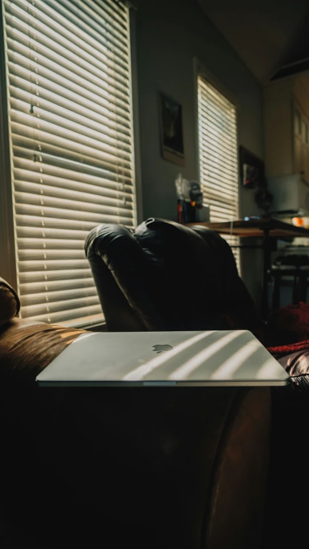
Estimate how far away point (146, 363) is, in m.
0.501
